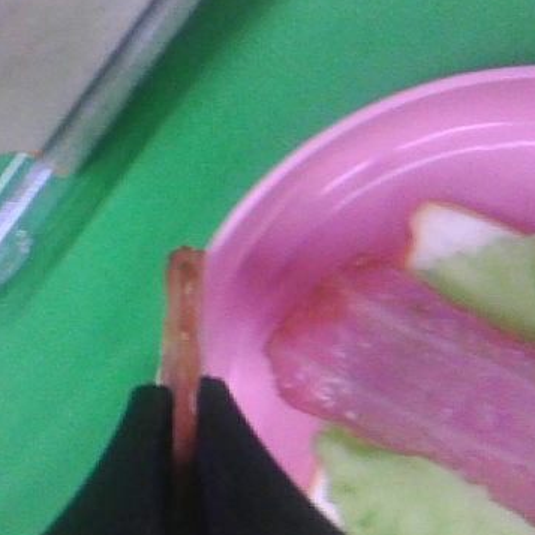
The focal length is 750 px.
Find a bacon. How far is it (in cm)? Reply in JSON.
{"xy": [376, 355], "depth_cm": 21.1}
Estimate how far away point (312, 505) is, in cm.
8.2
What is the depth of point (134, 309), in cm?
26.4
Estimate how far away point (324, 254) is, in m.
0.242
